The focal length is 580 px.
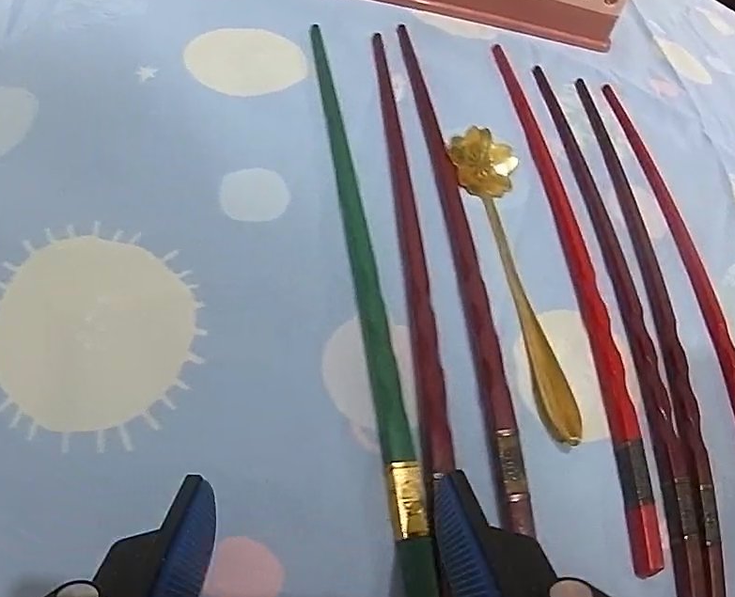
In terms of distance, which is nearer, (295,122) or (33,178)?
(33,178)

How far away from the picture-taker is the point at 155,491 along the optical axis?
0.129m

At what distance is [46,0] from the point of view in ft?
0.776

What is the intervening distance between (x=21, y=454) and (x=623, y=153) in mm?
261

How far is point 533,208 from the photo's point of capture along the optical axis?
0.685 ft

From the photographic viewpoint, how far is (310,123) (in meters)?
0.211

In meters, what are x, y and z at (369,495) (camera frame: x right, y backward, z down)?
(0.001, -0.139, 0.049)

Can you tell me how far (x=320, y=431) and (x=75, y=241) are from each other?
9.6cm

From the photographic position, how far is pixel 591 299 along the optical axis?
0.614 feet

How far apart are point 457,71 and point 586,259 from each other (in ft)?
0.358

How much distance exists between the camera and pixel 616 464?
157 mm

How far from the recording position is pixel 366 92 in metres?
0.228

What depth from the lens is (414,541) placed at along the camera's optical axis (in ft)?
0.433

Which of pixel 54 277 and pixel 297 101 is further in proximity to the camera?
pixel 297 101

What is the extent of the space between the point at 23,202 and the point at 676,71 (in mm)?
368

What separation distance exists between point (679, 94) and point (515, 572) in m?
0.318

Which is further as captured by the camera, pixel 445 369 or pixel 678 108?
pixel 678 108

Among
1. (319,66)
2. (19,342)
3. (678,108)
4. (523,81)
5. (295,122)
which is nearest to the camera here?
(19,342)

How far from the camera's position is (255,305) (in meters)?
0.163

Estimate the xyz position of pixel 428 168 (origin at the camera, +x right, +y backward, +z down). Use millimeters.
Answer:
(23, -208, -48)

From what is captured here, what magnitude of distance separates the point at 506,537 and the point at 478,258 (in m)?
0.112

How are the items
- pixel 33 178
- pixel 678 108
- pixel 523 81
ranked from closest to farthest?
pixel 33 178 → pixel 523 81 → pixel 678 108

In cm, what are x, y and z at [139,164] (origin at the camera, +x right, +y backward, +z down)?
(-7.7, -18.4, -4.7)
